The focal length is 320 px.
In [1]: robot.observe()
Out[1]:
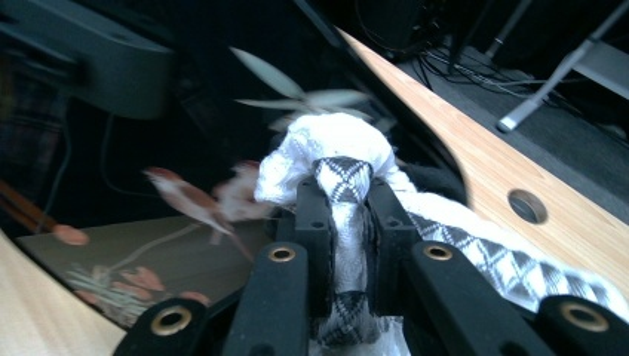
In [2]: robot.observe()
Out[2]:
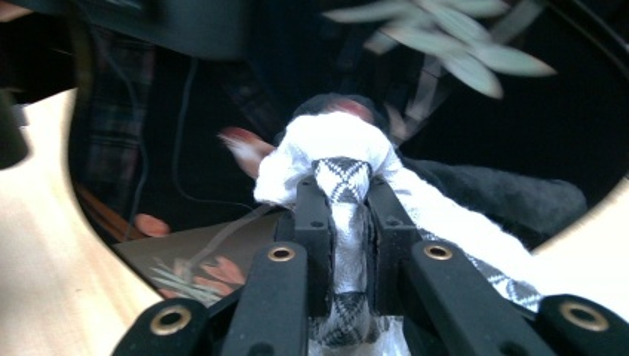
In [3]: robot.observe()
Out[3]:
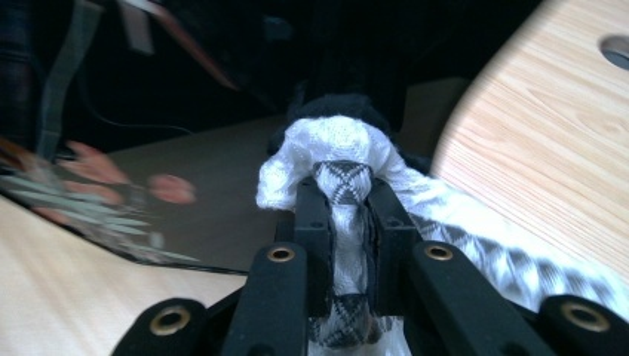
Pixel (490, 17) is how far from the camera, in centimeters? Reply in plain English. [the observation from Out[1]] Roughly 188.9 cm from the viewpoint.
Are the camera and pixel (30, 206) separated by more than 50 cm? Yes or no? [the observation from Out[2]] no
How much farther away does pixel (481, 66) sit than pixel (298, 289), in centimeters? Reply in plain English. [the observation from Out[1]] It's 185.2 cm farther away.
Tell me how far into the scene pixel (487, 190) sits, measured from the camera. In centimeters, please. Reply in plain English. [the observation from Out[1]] Pixel (487, 190) sits about 38.7 cm away.
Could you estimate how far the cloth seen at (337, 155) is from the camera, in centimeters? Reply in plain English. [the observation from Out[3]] Its depth is about 9.8 cm.
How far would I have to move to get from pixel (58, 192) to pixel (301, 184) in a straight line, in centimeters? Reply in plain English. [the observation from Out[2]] It comes to 31.4 cm.
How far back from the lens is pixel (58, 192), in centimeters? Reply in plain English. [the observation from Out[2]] It's roughly 30.3 cm from the lens.
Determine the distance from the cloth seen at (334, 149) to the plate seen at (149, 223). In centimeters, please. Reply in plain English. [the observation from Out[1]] I get 9.9 cm.
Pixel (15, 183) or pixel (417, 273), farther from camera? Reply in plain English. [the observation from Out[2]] Pixel (15, 183) is more distant.
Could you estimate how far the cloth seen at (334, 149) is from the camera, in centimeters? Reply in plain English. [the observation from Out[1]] I'd estimate 8.9 cm.
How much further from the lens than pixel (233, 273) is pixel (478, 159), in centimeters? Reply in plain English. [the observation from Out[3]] By about 3.9 cm.
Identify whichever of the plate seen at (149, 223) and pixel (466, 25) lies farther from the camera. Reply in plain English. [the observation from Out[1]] Pixel (466, 25).
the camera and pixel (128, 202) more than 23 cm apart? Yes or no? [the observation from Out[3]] no
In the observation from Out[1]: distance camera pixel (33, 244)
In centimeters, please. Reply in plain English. It's roughly 16.6 cm from the lens.
